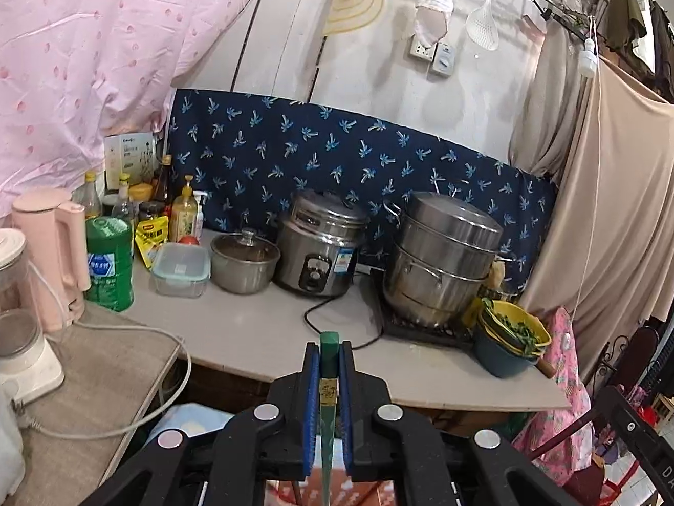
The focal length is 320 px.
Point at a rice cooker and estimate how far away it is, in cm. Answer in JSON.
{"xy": [323, 244], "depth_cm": 80.2}
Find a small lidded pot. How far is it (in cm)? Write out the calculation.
Position in the image: (243, 257)
Edges: (244, 229), (244, 295)
Apparent size = 295 - 229 = 66 px
Actual size ≈ 17.1 cm
Distance = focal length · actual size / apparent size = 320 · 17.1 / 66 = 82.9 cm
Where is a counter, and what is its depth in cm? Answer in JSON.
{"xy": [256, 331], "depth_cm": 68.7}
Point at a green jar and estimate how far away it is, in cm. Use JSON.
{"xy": [110, 265], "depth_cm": 52.5}
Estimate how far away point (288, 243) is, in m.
0.834
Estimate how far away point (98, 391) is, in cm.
37.0
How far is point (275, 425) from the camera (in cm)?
7.2
